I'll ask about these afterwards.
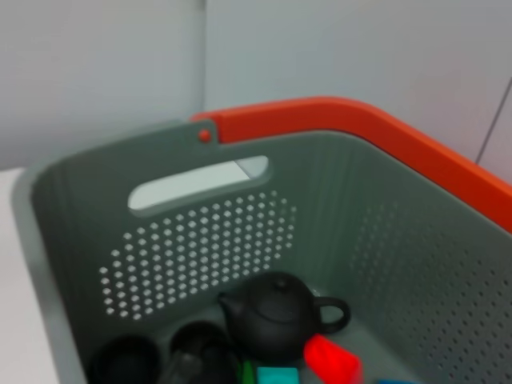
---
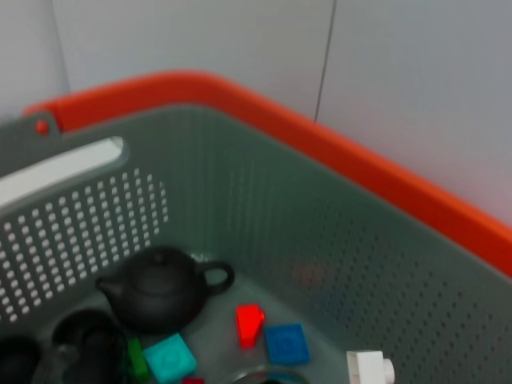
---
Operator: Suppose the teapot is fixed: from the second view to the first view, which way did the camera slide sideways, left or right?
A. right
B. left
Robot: B
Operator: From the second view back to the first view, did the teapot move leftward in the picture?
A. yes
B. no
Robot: B
